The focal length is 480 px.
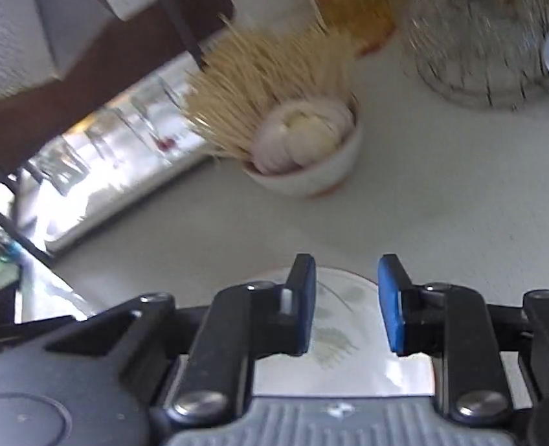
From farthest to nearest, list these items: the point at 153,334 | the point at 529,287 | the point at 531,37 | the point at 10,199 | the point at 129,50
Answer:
the point at 10,199 > the point at 129,50 > the point at 531,37 > the point at 529,287 > the point at 153,334

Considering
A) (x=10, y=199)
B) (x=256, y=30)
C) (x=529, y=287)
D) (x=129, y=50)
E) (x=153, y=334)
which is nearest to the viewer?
(x=153, y=334)

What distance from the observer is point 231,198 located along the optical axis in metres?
0.48

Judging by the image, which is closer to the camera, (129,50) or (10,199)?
(129,50)

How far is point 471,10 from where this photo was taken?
354mm

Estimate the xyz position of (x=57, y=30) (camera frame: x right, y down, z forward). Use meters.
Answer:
(-0.208, -0.169, 0.390)

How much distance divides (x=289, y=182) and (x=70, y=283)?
286mm

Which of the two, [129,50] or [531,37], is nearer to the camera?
[531,37]

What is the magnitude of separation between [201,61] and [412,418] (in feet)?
1.41

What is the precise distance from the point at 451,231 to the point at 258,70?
211 mm

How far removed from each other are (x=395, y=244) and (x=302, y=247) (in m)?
0.08

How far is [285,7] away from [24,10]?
34.2 centimetres

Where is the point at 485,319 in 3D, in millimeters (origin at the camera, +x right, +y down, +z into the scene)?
(38, 19, 81)

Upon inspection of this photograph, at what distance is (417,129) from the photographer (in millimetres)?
436

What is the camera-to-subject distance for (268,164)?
0.37m

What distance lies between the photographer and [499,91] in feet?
1.33

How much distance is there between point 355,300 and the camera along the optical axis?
0.31 metres

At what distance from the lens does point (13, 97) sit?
0.47m

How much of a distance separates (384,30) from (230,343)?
542mm

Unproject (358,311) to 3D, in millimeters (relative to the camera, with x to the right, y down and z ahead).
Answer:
(54, 59, 311)

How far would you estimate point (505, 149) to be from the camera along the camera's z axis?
380mm

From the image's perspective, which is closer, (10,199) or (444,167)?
(444,167)

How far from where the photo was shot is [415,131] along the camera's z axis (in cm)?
43.6
